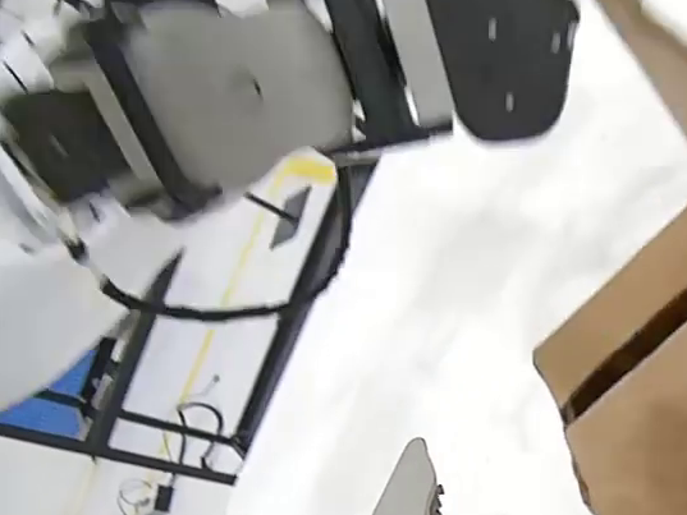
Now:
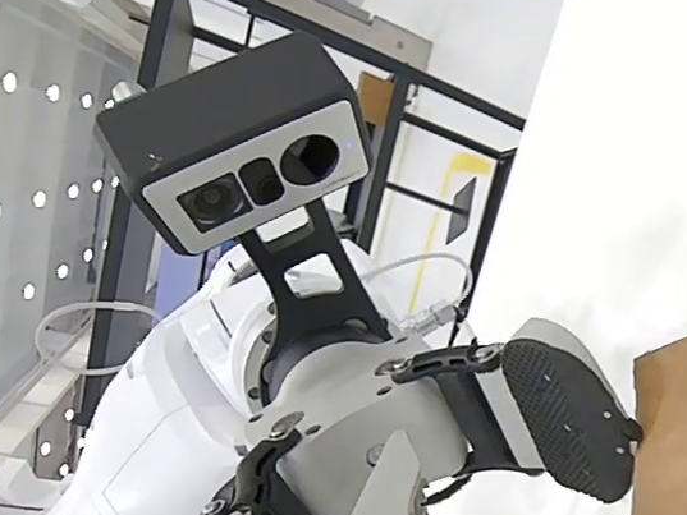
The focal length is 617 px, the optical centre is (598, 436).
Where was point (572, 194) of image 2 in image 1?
[442, 190]
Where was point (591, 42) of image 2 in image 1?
hidden
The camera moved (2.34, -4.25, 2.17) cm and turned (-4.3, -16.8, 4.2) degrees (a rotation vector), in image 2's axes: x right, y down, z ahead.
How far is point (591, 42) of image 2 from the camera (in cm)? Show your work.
Match in image 1: hidden, so can't triangulate
Depth ≈ 45.1 cm
